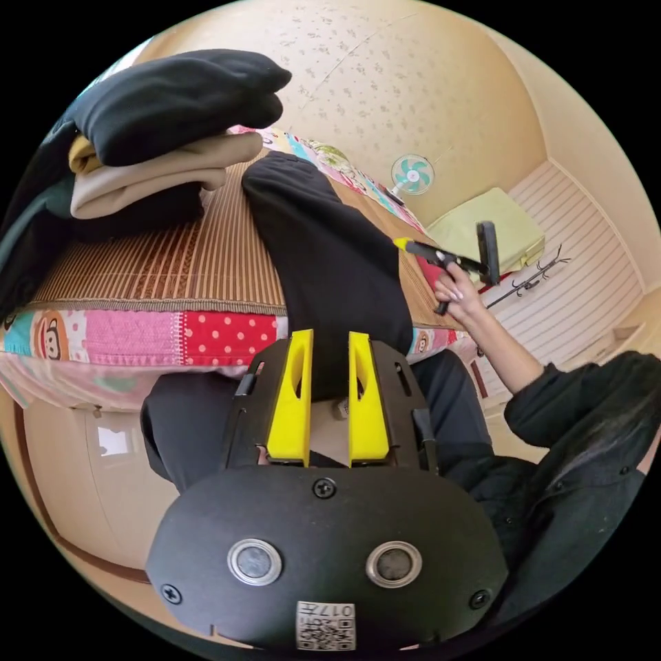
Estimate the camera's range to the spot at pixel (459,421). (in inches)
about 16.0 inches
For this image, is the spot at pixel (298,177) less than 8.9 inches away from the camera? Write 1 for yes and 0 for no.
0
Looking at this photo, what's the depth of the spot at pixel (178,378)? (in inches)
about 7.9 inches
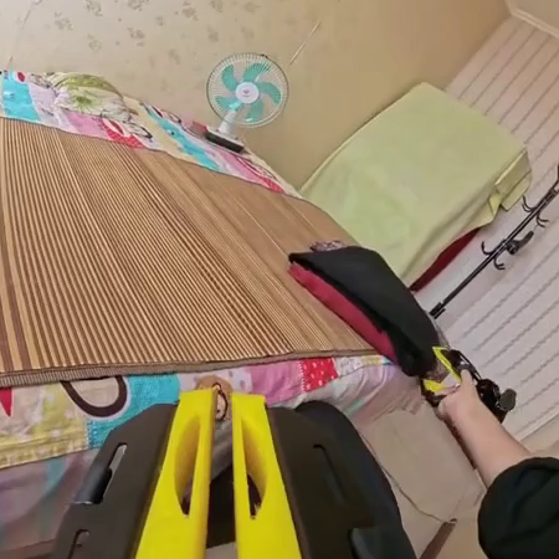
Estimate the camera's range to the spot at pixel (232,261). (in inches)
about 26.1 inches
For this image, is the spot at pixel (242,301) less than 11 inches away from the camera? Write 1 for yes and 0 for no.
0
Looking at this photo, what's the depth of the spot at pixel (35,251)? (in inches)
about 14.8 inches
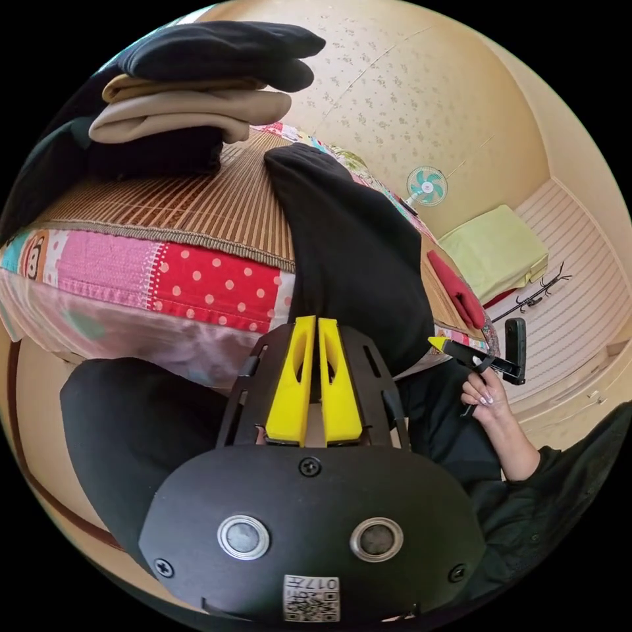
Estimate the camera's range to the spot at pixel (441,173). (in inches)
about 40.5 inches
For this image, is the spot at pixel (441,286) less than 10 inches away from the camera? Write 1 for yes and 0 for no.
0
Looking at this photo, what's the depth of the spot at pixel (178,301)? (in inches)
about 5.1 inches
